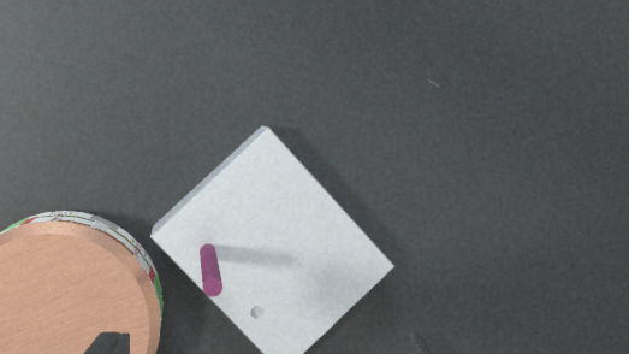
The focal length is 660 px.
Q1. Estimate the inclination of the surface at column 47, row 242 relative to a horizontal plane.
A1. 0 degrees

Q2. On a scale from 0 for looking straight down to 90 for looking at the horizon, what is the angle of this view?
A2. 13 degrees

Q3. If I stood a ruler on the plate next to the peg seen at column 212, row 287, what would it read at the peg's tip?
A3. 5.4 cm

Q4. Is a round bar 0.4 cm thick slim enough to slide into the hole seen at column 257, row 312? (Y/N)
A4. Y

